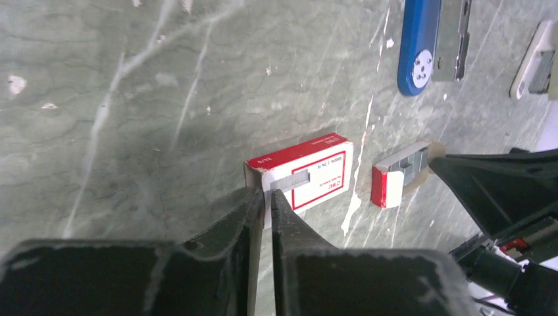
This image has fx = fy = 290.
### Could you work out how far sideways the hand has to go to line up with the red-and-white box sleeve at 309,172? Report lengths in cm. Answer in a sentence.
The left-right offset of the red-and-white box sleeve at 309,172 with respect to the end effector is 2.4cm right.

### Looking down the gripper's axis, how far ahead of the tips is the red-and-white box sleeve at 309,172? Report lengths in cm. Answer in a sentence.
The along-axis distance from the fingertips to the red-and-white box sleeve at 309,172 works out to 1.7cm.

